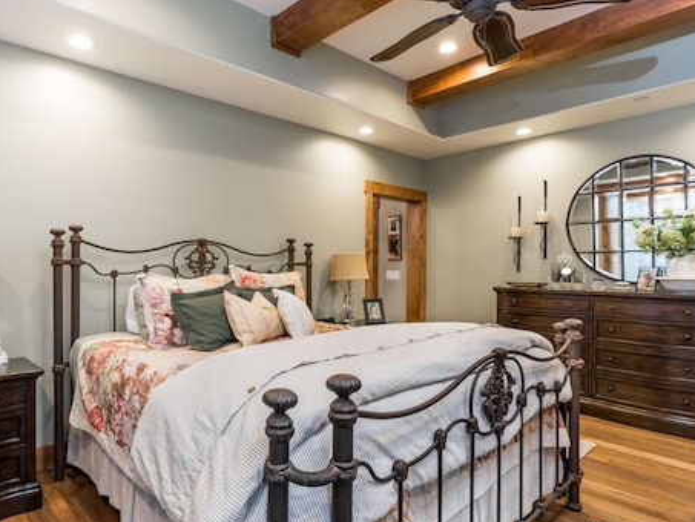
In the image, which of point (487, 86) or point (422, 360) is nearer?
point (422, 360)

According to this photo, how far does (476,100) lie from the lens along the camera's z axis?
464 centimetres

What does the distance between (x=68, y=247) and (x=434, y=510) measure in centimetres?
259

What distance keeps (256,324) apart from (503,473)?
1.47m

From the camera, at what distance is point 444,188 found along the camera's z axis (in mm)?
5516

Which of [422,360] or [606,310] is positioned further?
[606,310]

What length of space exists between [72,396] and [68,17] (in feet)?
7.24

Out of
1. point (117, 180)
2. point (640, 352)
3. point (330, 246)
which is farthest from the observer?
point (330, 246)

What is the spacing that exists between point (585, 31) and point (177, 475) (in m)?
3.80

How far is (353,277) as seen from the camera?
417cm

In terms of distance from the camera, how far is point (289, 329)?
110 inches

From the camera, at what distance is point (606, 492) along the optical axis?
2624 mm

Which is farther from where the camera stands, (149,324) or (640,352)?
(640,352)

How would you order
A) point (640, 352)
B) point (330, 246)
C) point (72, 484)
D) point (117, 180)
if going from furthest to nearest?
point (330, 246) > point (640, 352) > point (117, 180) > point (72, 484)

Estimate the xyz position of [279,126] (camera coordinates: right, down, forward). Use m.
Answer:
(-0.62, -1.22, 4.06)

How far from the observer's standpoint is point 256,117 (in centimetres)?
387

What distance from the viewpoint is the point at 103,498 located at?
2.33m

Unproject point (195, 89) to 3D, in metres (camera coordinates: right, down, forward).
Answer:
(-1.16, -1.30, 3.34)

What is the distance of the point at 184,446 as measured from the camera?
1.43 metres

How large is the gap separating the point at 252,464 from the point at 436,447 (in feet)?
2.09

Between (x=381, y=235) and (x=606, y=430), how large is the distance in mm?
3800

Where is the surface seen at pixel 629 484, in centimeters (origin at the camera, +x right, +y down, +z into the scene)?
(163, 130, 273)

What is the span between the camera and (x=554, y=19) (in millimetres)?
3464
